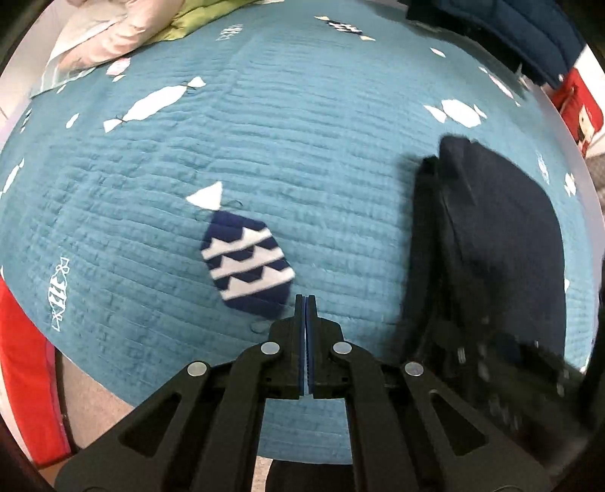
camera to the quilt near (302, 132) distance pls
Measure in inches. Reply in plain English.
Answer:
The distance between the lens and the quilt near (302, 132) is 9.6 inches.
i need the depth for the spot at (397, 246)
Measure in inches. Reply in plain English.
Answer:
In this image, the depth of the spot at (397, 246) is roughly 8.4 inches.
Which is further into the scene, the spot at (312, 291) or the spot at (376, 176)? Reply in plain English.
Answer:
Between the spot at (312, 291) and the spot at (376, 176), the greater distance from the camera belongs to the spot at (376, 176).
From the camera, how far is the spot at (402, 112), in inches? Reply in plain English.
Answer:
The spot at (402, 112) is at a depth of 10.9 inches.
